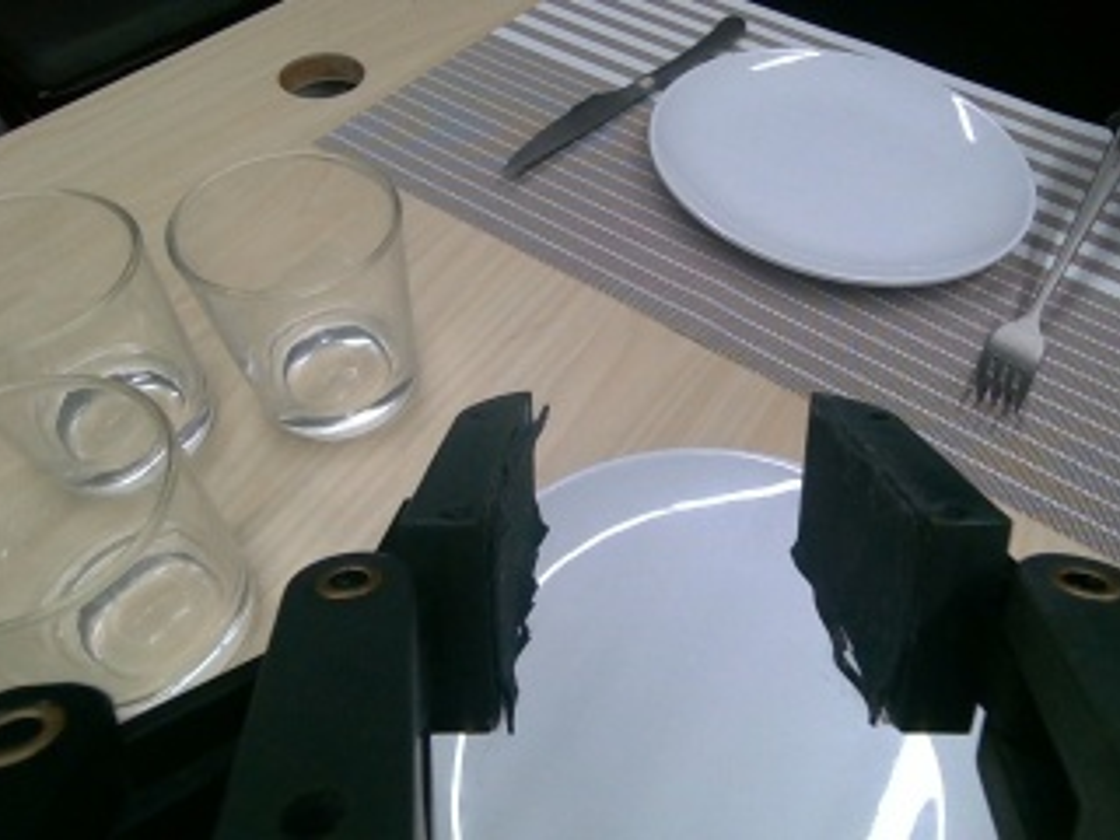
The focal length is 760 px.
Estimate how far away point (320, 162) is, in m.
0.267
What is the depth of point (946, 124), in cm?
42.7
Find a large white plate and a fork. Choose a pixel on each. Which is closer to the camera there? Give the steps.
Large white plate: pixel (841, 166), depth: about 41.2 cm
Fork: pixel (1009, 365), depth: about 34.1 cm
Comparison: 34.1 < 41.2
Closer: fork
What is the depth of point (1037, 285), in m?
0.361
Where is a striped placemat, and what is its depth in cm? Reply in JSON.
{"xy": [1111, 453], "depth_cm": 31.5}
